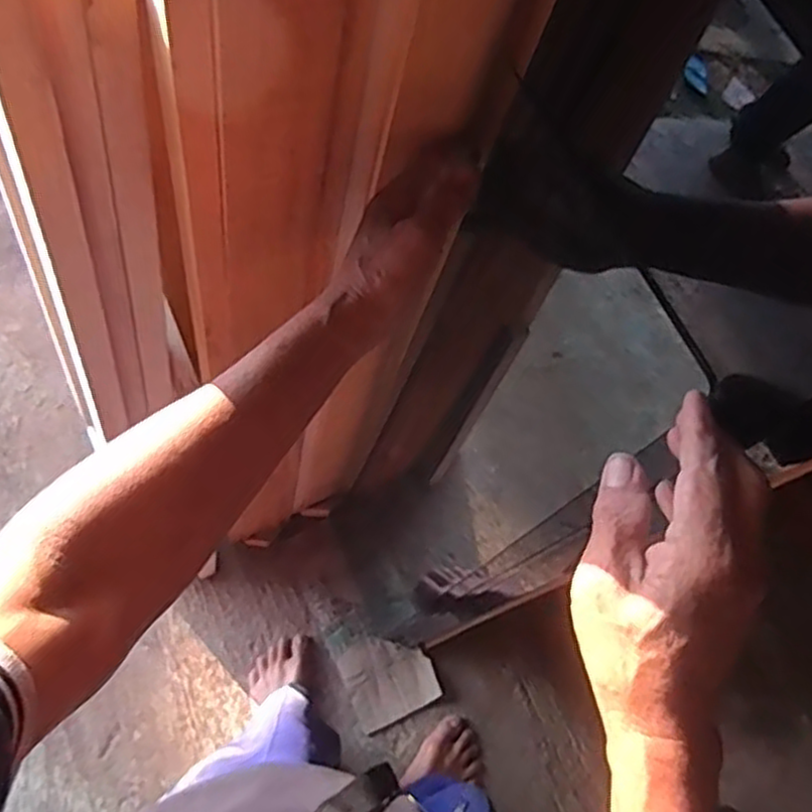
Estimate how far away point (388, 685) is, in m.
1.29
